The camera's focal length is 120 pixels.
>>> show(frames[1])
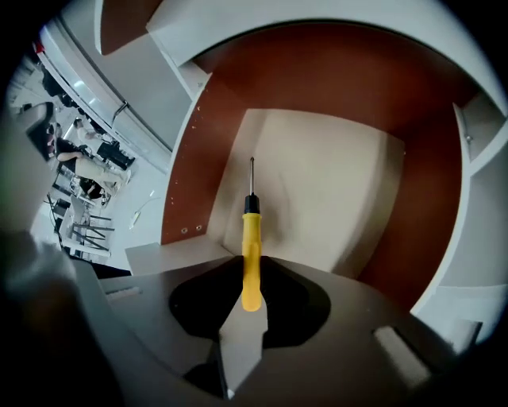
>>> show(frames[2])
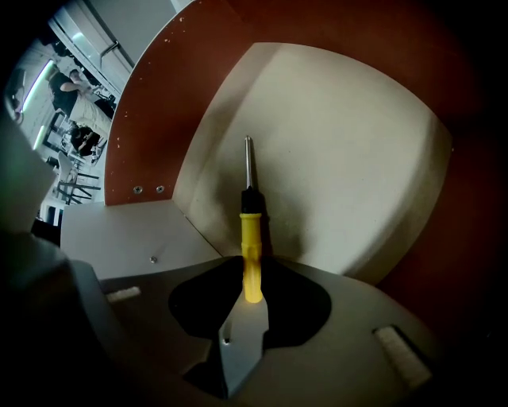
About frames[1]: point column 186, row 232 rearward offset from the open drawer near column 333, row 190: 4.8 centimeters
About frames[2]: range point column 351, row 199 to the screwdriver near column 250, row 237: 9.6 centimeters
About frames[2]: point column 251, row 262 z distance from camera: 10.6 centimeters
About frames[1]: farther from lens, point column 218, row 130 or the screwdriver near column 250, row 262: Point column 218, row 130
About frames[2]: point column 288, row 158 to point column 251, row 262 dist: 10.2 centimeters
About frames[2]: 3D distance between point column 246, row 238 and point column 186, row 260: 7.2 centimeters
